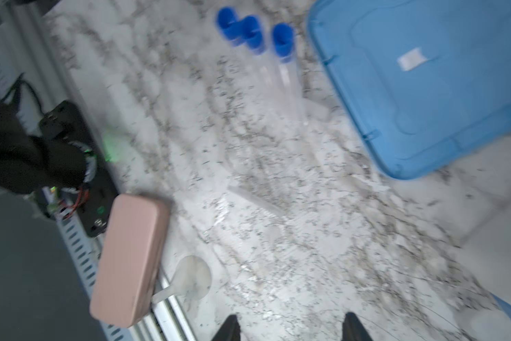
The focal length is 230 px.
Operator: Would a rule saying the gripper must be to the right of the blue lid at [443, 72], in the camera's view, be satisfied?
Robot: no
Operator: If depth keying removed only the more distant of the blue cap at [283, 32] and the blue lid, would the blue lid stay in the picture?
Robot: no
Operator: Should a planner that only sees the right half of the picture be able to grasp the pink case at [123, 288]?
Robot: no
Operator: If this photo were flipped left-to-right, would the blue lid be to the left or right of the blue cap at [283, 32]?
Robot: left
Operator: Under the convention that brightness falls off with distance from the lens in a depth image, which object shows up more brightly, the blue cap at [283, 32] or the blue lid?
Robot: the blue cap
